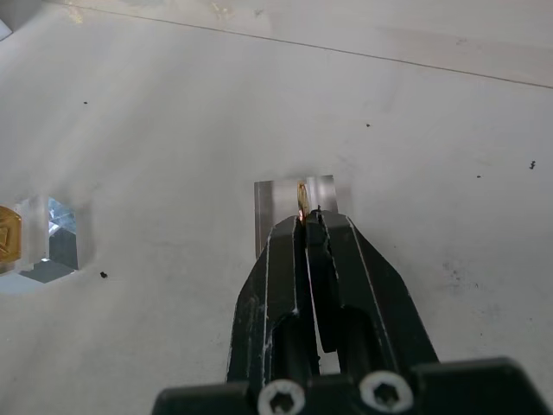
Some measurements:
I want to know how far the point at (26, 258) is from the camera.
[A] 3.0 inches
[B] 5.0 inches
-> [B] 5.0 inches
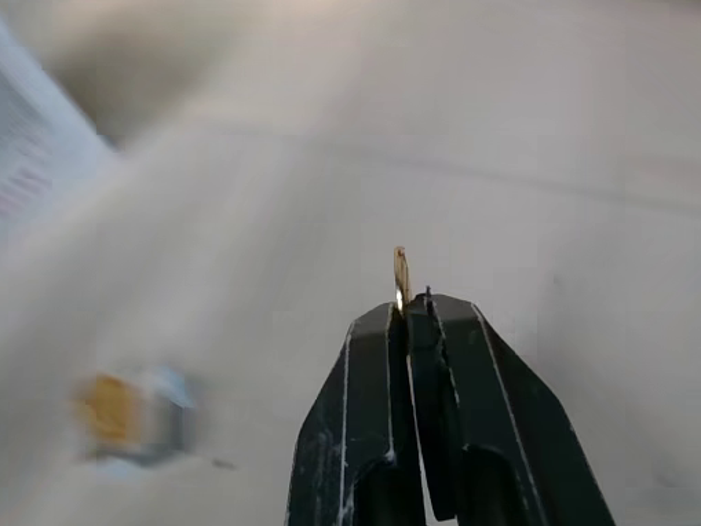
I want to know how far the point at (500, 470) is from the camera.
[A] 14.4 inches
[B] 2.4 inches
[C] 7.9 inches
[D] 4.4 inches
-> [B] 2.4 inches
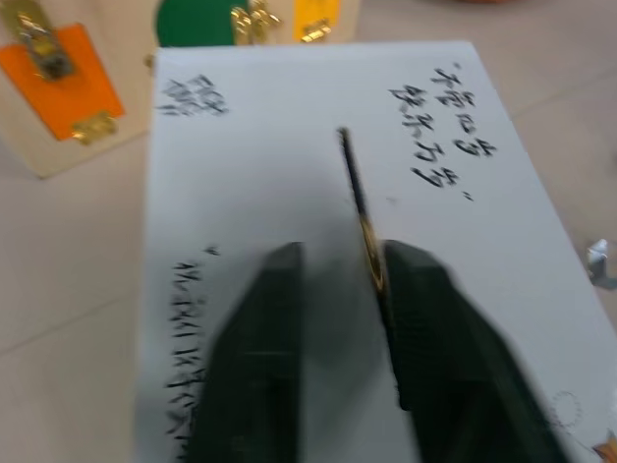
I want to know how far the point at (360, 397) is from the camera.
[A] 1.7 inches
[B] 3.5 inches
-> [B] 3.5 inches
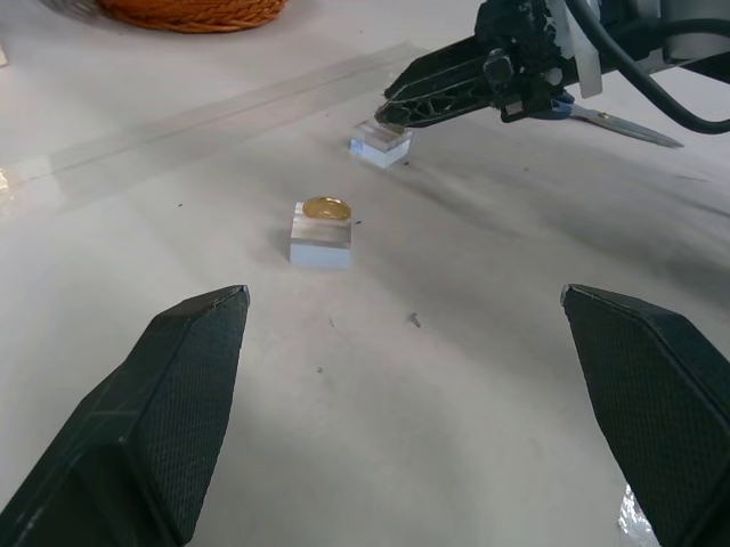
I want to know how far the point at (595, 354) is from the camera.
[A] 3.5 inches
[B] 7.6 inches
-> [A] 3.5 inches
